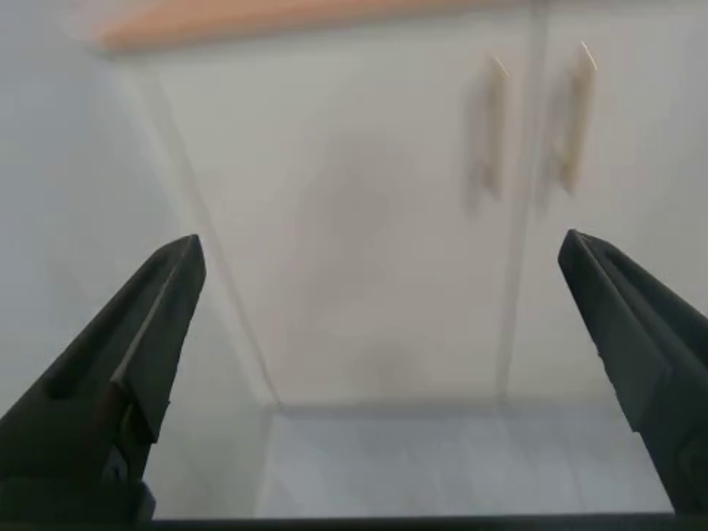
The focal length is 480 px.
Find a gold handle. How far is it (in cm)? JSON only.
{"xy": [584, 68], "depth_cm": 47.0}
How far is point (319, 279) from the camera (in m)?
0.68
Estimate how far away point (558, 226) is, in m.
0.59
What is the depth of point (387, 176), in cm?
56.1
